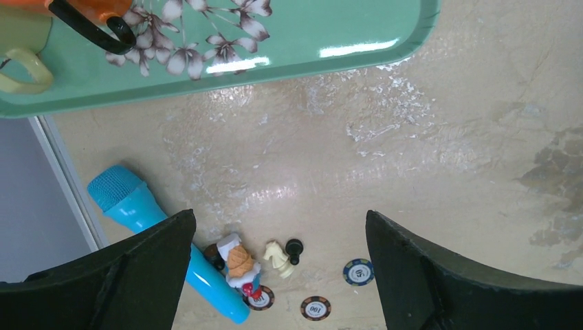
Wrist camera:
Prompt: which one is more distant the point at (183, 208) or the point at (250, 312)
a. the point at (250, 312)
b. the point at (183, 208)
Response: a

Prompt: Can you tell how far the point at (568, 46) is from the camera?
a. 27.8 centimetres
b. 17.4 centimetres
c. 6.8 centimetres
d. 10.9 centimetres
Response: a

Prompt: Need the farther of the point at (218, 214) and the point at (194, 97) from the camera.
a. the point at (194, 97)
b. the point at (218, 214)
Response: b

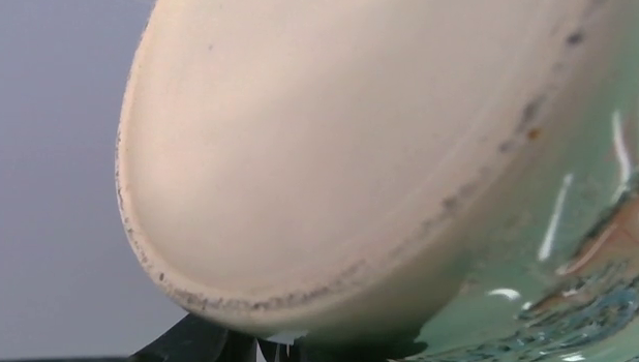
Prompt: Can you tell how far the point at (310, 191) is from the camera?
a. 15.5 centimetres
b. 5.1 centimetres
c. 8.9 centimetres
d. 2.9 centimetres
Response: c

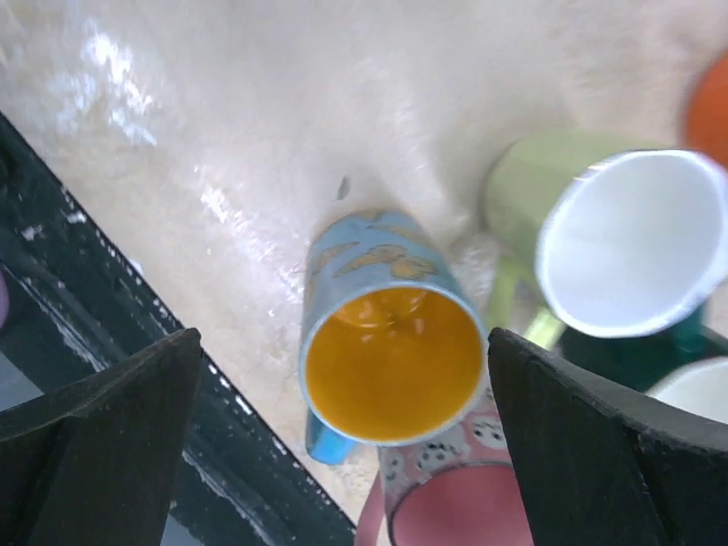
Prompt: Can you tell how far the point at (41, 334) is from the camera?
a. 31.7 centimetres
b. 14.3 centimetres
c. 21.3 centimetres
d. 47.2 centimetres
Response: a

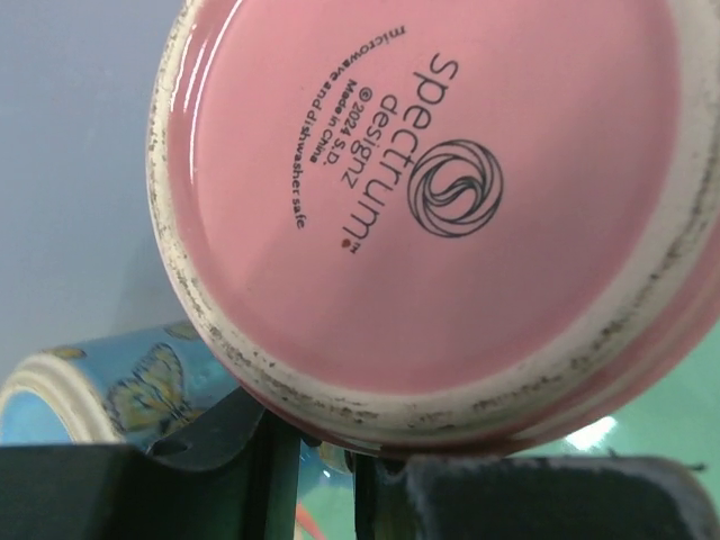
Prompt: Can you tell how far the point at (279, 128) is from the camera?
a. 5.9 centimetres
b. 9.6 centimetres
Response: b

